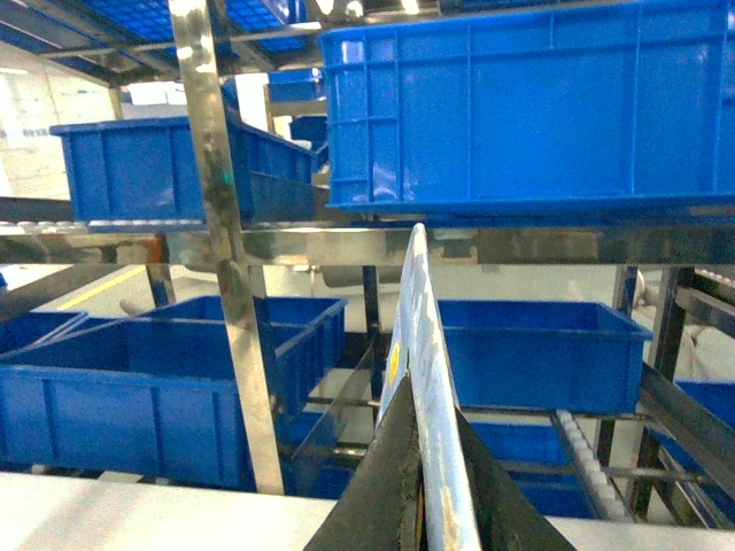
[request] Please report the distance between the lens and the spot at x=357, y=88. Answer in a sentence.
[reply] The camera depth at the spot at x=357, y=88 is 42.3 centimeters.
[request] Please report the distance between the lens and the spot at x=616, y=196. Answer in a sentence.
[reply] The camera depth at the spot at x=616, y=196 is 39.0 centimeters.
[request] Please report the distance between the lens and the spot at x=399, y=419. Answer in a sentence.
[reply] The camera depth at the spot at x=399, y=419 is 7.8 centimeters.
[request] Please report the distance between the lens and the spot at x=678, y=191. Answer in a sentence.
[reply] The camera depth at the spot at x=678, y=191 is 39.4 centimeters.
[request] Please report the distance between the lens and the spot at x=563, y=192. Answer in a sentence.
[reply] The camera depth at the spot at x=563, y=192 is 41.0 centimeters.
